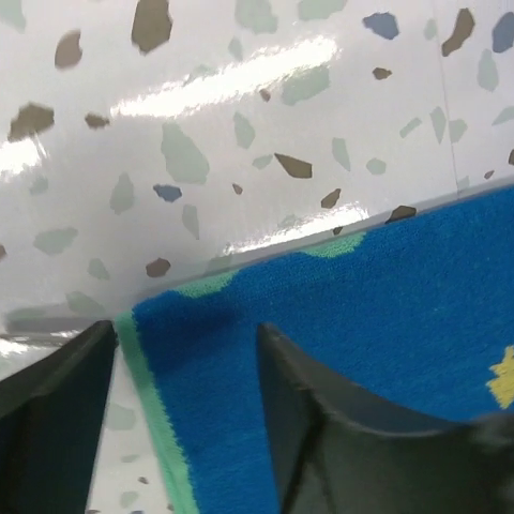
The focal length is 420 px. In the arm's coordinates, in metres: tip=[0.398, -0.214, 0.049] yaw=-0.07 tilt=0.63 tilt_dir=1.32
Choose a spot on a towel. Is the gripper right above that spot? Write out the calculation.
Towel: pixel (420, 307)
Where the gripper would land: (177, 301)
Error right in the image: about 0.115 m
Error up in the image: about -0.008 m
Image right, in the arm's axes = (cos(yaw), sin(yaw)) = (cos(-0.07), sin(-0.07)) = (0.998, -0.070)
Image up, in the arm's axes = (-sin(yaw), cos(yaw)) = (0.070, 0.998)
Move = error right * image right + error up * image up = 0.115 * (0.998, -0.070) + (-0.008) * (0.070, 0.998) = (0.114, -0.016) m
Target = tip + move = (0.398, -0.214) + (0.114, -0.016) = (0.512, -0.230) m
Length of the move = sqrt(0.114^2 + (-0.016)^2) = 0.115 m
Lined up (within 0.02 m)? 0.115 >= 0.02, so no
